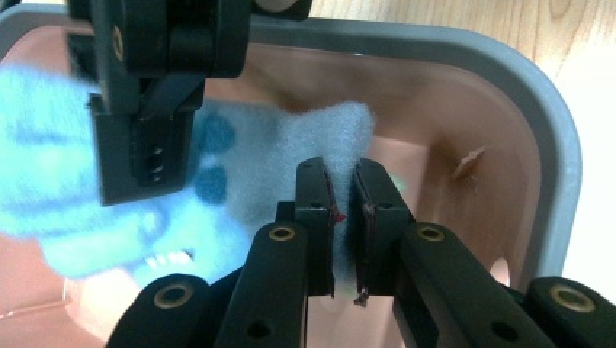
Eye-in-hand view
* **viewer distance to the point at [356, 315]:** 16.1 centimetres.
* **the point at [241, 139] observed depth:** 10.2 centimetres.
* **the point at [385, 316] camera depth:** 15.6 centimetres.
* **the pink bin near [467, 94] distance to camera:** 9.7 centimetres.
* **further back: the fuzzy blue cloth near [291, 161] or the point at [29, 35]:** The point at [29, 35].
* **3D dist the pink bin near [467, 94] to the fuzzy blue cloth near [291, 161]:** 5.8 centimetres.
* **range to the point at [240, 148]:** 10.2 centimetres.
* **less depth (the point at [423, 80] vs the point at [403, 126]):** The point at [423, 80].
